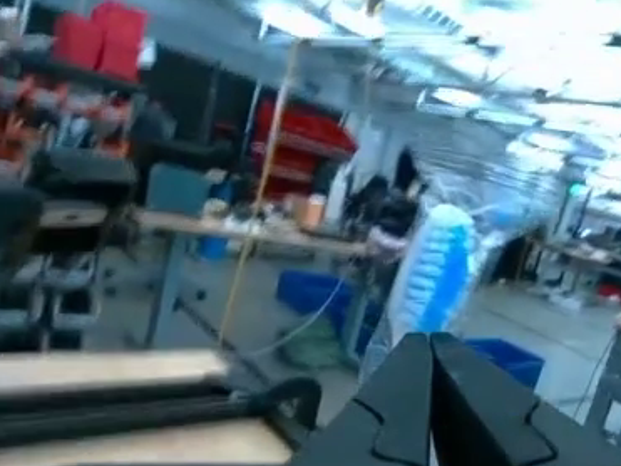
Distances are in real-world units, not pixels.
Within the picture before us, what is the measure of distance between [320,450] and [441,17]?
17.354ft

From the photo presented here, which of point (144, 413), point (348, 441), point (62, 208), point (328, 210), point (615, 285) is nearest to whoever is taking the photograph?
point (348, 441)

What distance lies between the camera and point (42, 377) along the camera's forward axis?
595 millimetres

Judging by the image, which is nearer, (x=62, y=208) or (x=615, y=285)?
(x=62, y=208)

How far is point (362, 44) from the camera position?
5.399 meters

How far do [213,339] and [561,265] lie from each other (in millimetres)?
3644

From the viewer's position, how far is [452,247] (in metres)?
0.122

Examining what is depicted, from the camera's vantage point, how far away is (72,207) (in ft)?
0.807

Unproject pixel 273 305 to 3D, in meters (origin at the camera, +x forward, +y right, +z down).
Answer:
(3.780, -0.242, 0.510)

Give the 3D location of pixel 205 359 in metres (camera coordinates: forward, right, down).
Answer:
(0.729, -0.137, 0.169)

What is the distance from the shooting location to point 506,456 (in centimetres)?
5.7

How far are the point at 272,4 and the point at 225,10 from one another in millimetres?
413

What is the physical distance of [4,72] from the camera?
187.4 cm

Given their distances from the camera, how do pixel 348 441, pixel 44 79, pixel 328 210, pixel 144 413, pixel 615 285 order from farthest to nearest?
1. pixel 615 285
2. pixel 328 210
3. pixel 44 79
4. pixel 144 413
5. pixel 348 441

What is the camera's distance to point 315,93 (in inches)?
209.44

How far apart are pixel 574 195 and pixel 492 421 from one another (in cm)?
553.6

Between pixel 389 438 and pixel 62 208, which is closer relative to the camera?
pixel 389 438

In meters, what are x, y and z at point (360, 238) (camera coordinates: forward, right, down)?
(2.890, 0.278, 0.035)

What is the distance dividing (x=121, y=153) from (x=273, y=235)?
0.684 m

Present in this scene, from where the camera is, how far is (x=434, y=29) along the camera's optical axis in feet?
16.276

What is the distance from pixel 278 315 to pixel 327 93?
2.617m

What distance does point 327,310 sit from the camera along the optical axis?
3312 millimetres

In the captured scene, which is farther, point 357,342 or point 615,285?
point 615,285
